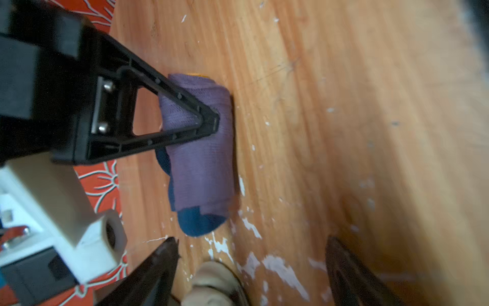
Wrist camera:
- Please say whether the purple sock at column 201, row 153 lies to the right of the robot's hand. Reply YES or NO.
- NO
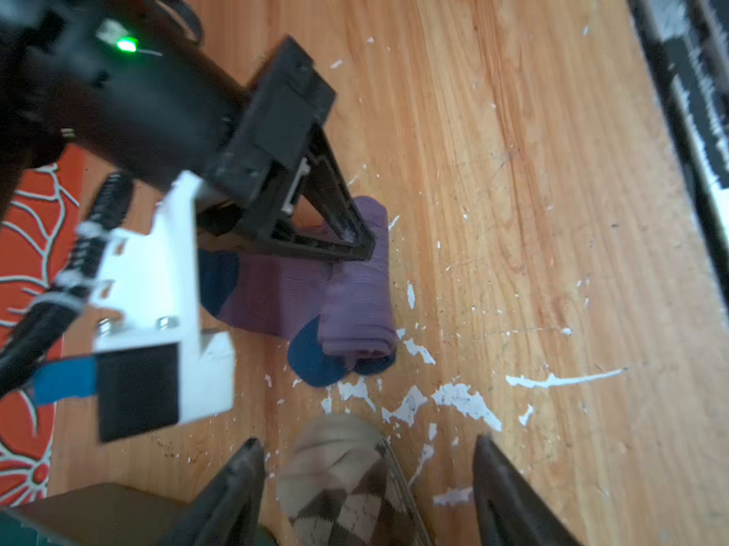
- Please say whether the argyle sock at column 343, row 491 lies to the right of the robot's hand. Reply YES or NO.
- NO
